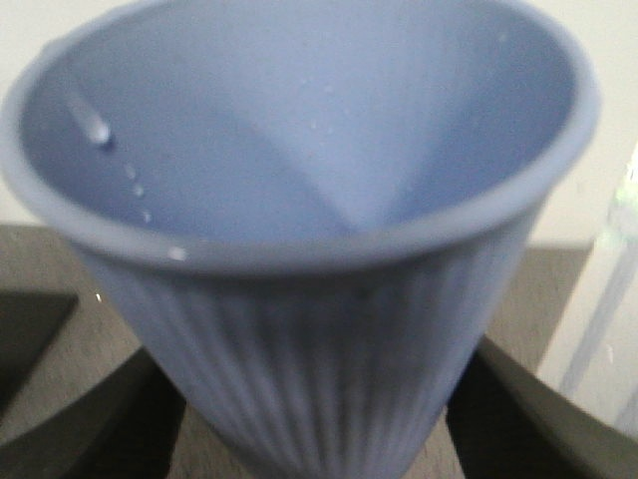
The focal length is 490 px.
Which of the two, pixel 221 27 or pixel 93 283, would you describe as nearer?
pixel 221 27

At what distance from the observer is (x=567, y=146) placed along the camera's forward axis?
6.2 cm

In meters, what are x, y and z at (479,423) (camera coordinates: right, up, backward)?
(0.024, -0.030, -0.075)

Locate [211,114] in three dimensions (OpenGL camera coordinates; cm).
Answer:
(-2.5, 2.5, -10.9)

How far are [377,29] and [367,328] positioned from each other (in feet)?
0.24

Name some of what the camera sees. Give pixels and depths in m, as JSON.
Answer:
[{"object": "ribbed light-blue cup", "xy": [310, 250], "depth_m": 0.051}]

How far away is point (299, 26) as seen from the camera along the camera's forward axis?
0.11 m

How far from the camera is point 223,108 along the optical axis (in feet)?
0.36

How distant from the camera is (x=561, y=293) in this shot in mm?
431

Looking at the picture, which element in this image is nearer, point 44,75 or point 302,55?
point 44,75

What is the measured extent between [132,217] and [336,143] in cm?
5.3

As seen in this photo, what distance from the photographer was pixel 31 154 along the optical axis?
0.07 metres

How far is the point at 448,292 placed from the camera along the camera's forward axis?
61 millimetres

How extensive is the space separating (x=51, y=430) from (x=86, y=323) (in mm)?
355

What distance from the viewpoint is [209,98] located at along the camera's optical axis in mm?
107

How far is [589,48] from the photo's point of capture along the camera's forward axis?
1.251 ft

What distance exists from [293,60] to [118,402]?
0.258 ft

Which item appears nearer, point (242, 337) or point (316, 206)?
point (242, 337)
